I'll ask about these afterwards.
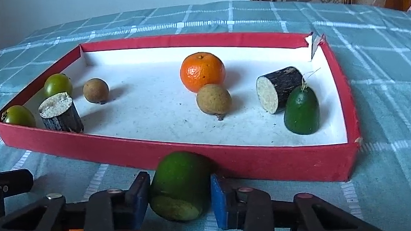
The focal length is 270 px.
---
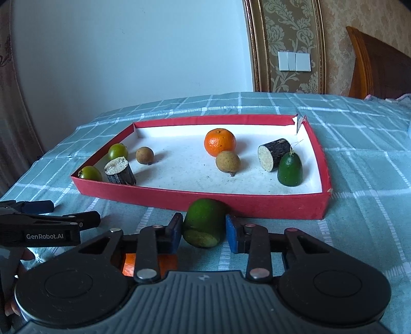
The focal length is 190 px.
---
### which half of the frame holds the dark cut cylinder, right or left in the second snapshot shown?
right

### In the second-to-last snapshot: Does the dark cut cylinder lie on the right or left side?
right

